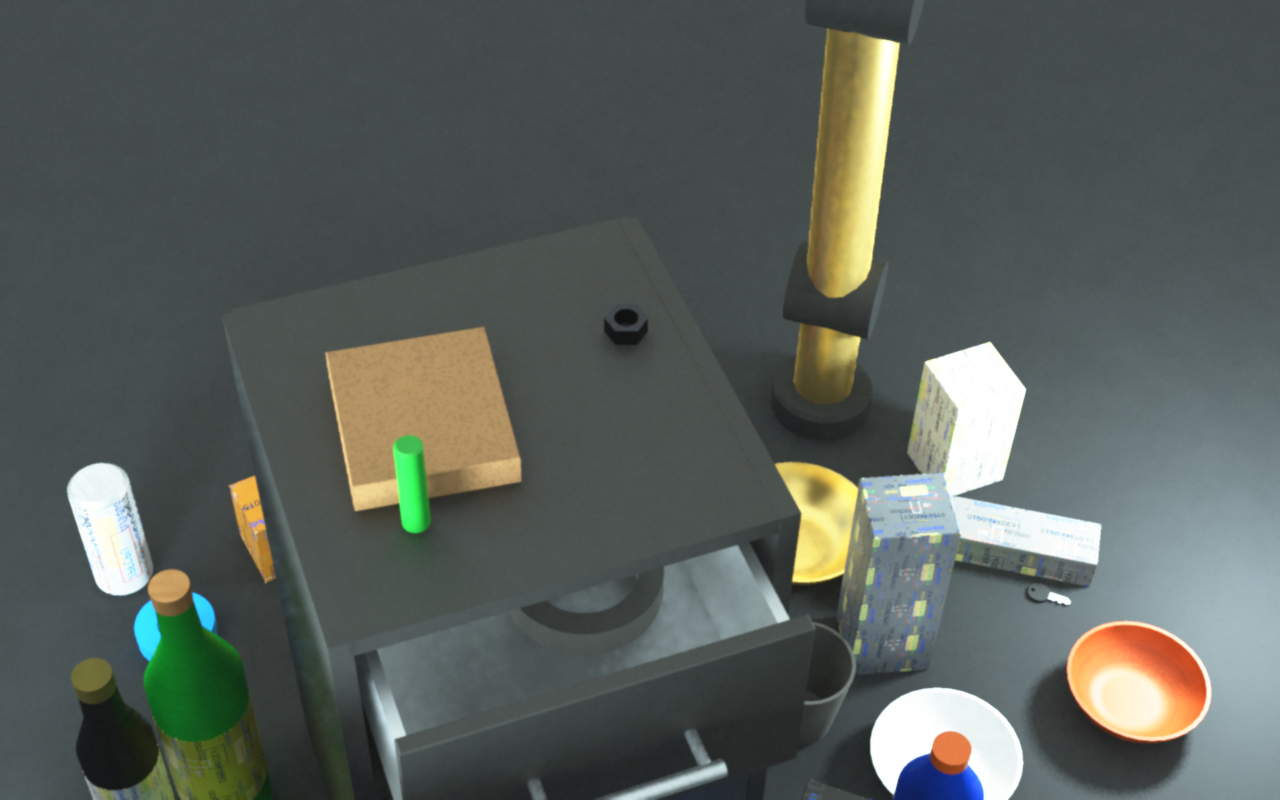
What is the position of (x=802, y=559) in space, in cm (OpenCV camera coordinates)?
(15.4, 15.1, 175.6)

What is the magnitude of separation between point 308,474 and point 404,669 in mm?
173

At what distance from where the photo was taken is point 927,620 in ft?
5.319

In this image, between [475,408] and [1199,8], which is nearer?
[475,408]

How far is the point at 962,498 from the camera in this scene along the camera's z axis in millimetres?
1770

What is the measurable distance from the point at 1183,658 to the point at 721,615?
0.594 m

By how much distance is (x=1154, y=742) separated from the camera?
1.599 m

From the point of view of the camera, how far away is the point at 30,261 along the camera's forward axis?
2.016m

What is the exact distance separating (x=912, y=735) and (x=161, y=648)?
65.2 centimetres

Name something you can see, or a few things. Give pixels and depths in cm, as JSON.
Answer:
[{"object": "key", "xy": [1045, 594], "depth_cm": 173.5}, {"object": "bottle", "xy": [115, 740], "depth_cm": 141.8}]

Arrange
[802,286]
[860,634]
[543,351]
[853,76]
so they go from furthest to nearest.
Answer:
[802,286]
[860,634]
[853,76]
[543,351]

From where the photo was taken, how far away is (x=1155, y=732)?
1630mm

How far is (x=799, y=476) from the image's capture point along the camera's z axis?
179.5 centimetres

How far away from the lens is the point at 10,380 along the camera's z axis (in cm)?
189.7

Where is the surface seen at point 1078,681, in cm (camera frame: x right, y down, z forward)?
(39.2, 25.2, 165.4)

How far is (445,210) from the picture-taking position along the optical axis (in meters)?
2.087

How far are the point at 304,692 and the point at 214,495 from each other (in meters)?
0.367

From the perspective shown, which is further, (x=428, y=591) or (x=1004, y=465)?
(x=1004, y=465)
